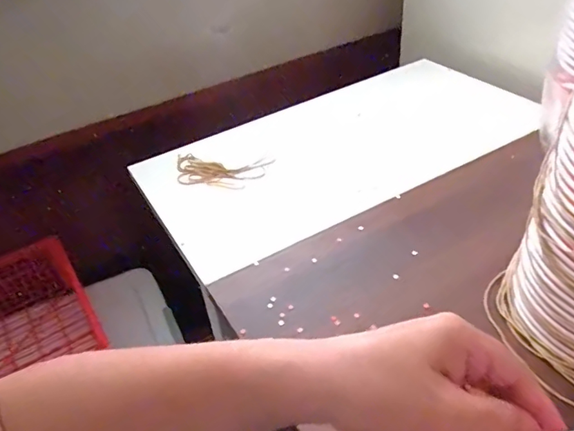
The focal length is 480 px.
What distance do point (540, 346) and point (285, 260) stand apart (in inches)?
9.97

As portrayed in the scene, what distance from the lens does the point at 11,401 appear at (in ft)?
0.893

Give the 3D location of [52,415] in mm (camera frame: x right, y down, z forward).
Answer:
(-131, 111, 262)

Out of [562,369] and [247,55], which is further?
[247,55]

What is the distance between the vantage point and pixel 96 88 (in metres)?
1.061

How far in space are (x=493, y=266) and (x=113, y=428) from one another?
1.290 feet

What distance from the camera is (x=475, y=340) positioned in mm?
248

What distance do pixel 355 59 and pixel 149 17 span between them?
0.467m

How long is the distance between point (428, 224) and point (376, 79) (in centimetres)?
39.9

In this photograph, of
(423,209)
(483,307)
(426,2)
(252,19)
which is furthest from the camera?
(252,19)

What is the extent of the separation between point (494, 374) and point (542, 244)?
7.55 inches

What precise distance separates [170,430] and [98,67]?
3.034ft

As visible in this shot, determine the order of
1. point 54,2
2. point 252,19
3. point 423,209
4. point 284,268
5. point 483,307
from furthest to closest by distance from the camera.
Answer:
point 252,19, point 54,2, point 423,209, point 284,268, point 483,307

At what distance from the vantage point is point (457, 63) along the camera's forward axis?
1.143 meters

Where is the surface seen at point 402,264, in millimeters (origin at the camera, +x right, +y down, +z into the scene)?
(122, 52, 518)

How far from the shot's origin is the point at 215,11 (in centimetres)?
110.9

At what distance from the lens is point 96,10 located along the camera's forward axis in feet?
2.756

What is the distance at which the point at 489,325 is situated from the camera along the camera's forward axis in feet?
1.489

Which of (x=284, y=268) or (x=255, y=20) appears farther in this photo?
(x=255, y=20)

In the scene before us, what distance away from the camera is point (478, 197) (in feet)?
1.931

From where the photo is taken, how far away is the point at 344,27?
1357 millimetres

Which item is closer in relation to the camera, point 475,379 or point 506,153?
point 475,379

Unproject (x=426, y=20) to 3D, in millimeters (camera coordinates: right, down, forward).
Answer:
(309, -433, 1088)
